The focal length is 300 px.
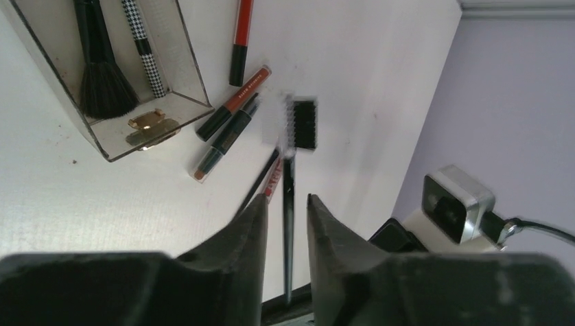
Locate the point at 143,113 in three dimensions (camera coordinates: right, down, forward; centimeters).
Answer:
(-11.2, -3.8, 22.7)

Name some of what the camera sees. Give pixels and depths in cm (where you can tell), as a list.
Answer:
- houndstooth pencil (145, 49): 22.2 cm
- reddish capped pencil (234, 102): 29.6 cm
- fluffy black brush (100, 73): 20.4 cm
- red pencil (241, 39): 27.8 cm
- slim black brush (289, 183)
- clear drawer (182, 118)

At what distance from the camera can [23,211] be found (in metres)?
0.210

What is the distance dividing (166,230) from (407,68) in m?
0.514

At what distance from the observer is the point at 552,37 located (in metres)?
0.604

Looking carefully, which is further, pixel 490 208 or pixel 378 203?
pixel 378 203

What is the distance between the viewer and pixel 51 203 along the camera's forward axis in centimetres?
22.0

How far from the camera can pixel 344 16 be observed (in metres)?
0.386

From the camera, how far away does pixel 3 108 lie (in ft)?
0.608

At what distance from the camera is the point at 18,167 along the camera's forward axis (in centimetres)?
20.0

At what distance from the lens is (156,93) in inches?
9.54

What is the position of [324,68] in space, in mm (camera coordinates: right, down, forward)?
(50, -126, 392)

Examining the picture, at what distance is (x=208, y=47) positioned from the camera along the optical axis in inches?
10.55

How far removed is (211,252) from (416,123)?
710 mm

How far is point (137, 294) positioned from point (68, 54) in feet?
0.748

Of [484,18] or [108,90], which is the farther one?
[484,18]

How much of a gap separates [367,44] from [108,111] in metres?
0.370

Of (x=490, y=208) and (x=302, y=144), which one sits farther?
(x=490, y=208)
